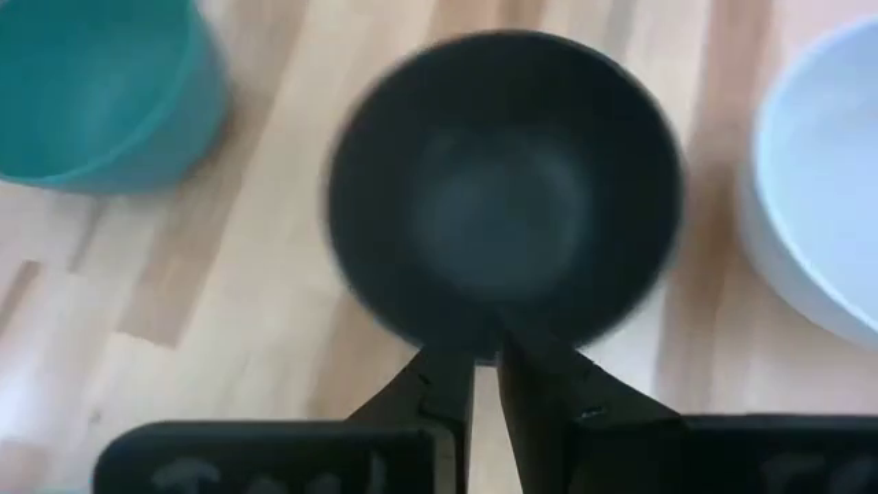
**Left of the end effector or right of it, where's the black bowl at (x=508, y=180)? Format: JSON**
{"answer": "right"}

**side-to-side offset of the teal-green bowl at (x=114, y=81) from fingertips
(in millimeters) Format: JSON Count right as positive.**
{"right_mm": -236}

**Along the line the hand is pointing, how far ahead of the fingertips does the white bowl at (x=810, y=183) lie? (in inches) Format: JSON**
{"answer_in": 5.6}

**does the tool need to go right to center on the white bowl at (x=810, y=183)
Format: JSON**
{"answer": true}

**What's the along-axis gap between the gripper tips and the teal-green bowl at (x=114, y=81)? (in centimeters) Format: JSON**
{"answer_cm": 22.9}

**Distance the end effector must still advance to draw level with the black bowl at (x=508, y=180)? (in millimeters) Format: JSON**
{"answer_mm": 147}

